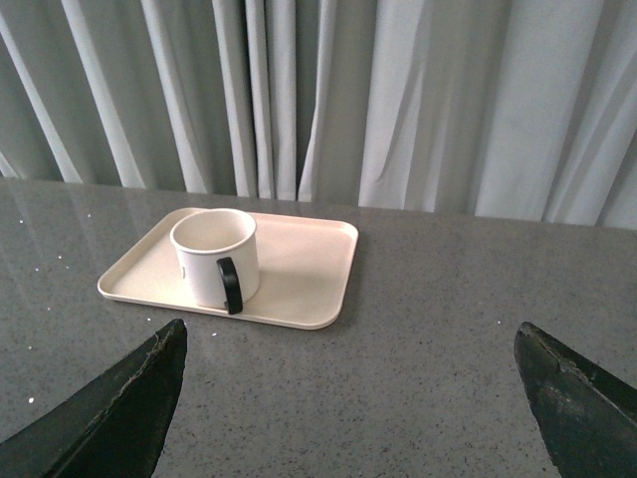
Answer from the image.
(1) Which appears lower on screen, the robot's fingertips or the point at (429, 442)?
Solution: the point at (429, 442)
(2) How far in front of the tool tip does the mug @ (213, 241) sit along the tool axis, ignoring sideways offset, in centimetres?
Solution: 35.2 centimetres
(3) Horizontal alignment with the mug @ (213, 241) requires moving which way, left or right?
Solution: left
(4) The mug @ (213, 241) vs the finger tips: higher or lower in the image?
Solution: higher
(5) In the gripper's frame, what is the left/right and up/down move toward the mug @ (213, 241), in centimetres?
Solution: left 14.0 centimetres, down 17.5 centimetres
